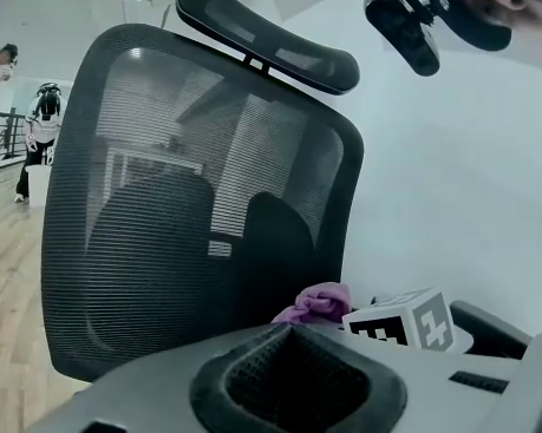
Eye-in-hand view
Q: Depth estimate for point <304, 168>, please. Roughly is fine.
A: Roughly 12 in
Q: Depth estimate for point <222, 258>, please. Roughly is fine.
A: Roughly 9 in
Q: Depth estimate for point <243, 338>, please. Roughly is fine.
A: Roughly 3 in
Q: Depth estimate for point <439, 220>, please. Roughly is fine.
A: Roughly 12 in
